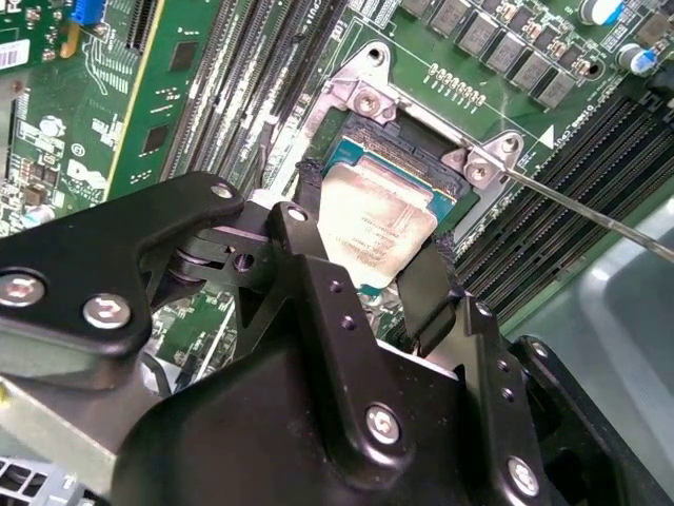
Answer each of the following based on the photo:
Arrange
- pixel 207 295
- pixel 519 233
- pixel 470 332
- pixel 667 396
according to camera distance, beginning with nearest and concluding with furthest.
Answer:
1. pixel 470 332
2. pixel 667 396
3. pixel 519 233
4. pixel 207 295

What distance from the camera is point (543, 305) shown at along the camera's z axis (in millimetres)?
183

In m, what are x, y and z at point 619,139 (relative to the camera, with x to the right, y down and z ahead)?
(0.097, -0.038, 0.140)

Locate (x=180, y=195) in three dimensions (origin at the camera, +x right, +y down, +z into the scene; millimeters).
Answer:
(-35, -12, 94)

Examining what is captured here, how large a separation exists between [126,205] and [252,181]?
0.266 ft

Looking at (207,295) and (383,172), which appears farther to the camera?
(207,295)

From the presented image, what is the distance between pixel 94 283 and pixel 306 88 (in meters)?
0.101

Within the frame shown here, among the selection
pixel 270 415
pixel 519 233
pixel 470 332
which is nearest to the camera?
pixel 270 415

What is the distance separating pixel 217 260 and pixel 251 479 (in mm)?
59

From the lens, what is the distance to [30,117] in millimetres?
157

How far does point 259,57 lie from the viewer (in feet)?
0.446

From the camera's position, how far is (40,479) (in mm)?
217

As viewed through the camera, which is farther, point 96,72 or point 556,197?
point 96,72

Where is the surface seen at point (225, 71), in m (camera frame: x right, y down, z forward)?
(-0.036, -0.060, 0.138)

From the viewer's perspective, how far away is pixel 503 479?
64 mm

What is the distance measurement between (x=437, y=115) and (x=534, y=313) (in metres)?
0.102

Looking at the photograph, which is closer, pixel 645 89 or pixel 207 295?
pixel 645 89

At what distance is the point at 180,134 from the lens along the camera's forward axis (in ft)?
0.494

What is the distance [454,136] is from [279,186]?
6.7 cm

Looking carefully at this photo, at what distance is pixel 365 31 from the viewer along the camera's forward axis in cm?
13.0

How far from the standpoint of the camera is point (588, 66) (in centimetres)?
13.0

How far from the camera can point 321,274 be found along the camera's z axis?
86 millimetres
